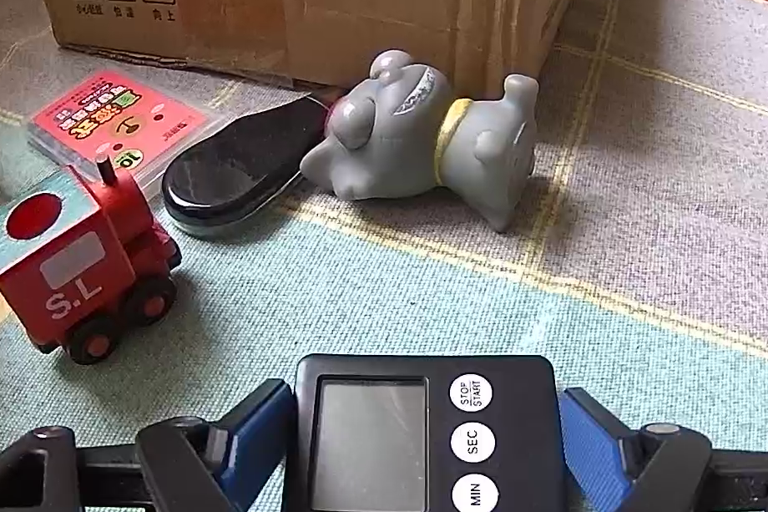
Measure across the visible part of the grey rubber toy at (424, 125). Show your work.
Physical size ≈ 4.3 cm
Endpoints: (411, 196), (436, 69)
Apparent size = √((436 − 411)² + (196 − 69)²) = 129 px
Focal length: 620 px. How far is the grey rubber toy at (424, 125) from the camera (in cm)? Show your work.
Distance from the camera = focal length × physical size / apparent size = 620 × 4.3 / 129 = 20.7 cm
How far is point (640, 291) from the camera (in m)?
0.197
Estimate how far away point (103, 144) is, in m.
0.217
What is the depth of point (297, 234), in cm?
20.5
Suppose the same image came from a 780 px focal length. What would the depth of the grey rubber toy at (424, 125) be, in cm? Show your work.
Distance from the camera = focal length × physical size / apparent size = 780 × 4.3 / 129 = 26.0 cm
